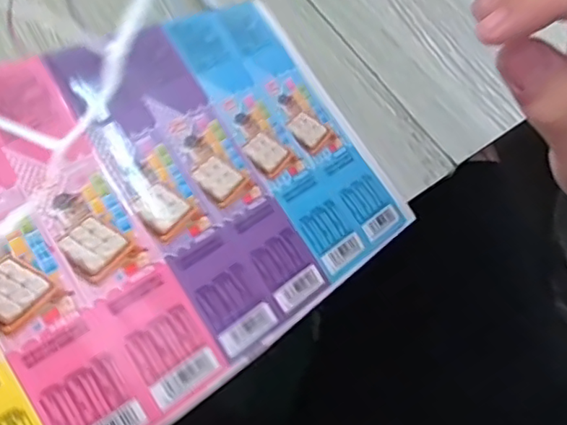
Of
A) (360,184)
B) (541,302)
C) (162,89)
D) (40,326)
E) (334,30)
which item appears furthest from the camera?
(541,302)

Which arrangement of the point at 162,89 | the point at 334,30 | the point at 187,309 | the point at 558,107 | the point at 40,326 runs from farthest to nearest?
the point at 334,30
the point at 162,89
the point at 187,309
the point at 40,326
the point at 558,107

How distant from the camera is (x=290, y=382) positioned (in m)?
0.49

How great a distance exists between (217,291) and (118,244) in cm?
5.4

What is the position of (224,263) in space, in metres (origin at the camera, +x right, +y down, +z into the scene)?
(-0.030, 0.025, 0.285)

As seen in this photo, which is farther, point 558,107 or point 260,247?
point 260,247

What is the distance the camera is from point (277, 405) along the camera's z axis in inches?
19.34

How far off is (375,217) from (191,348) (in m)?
0.15

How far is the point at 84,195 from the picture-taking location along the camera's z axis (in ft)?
0.83

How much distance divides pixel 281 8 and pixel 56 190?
0.803ft

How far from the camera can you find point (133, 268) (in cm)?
25.5

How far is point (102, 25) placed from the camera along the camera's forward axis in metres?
0.40

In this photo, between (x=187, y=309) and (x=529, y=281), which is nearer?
(x=187, y=309)

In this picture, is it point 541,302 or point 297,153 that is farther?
point 541,302

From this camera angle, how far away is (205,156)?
302 millimetres

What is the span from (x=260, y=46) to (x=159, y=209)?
0.14m

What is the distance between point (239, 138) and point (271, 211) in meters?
0.04

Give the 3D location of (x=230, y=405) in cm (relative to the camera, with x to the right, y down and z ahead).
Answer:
(-4.7, 16.3, 49.0)

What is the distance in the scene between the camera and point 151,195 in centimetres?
27.3

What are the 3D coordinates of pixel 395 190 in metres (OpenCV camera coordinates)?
(0.069, -0.015, 0.380)

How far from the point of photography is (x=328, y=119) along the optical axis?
0.37 metres

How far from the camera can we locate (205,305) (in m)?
0.27

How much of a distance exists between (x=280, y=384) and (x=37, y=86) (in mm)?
335
